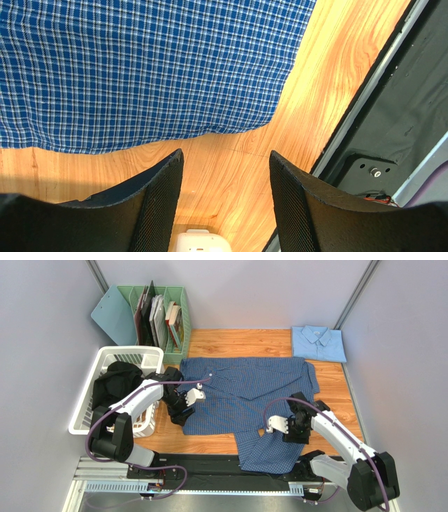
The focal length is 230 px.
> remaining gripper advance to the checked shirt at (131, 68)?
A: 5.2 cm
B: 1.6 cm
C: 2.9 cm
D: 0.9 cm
A
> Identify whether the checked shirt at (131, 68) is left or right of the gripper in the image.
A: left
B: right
A
